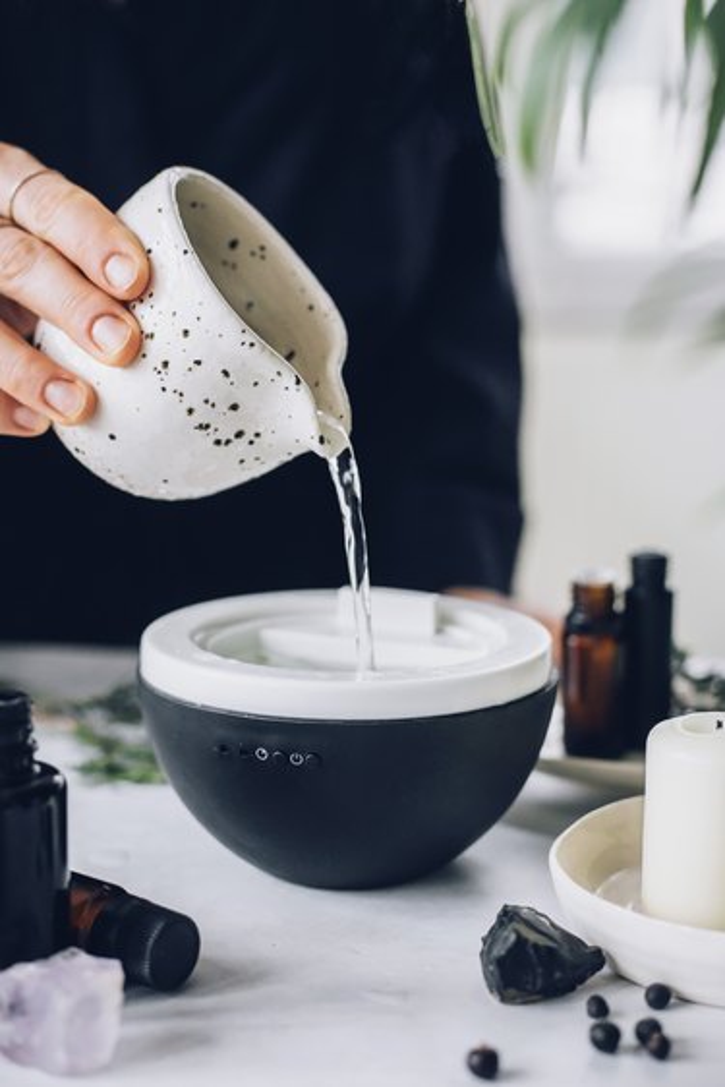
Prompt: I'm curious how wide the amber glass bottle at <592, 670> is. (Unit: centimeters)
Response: Width-wise, the amber glass bottle at <592, 670> comes in at 2.6 centimeters.

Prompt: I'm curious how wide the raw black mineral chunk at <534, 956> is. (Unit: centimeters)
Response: Width-wise, the raw black mineral chunk at <534, 956> comes in at 4.3 centimeters.

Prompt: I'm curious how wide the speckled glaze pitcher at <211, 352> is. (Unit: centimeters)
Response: Width-wise, the speckled glaze pitcher at <211, 352> comes in at 11.9 centimeters.

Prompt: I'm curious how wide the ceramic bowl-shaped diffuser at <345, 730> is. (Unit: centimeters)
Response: Width-wise, the ceramic bowl-shaped diffuser at <345, 730> comes in at 15.3 centimeters.

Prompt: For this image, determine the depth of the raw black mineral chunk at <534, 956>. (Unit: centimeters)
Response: The raw black mineral chunk at <534, 956> lies at roughly 83.2 centimeters from the camera.

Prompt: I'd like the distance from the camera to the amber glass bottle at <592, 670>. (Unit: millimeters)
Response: The camera sees the amber glass bottle at <592, 670> at a depth of 1057 millimeters.

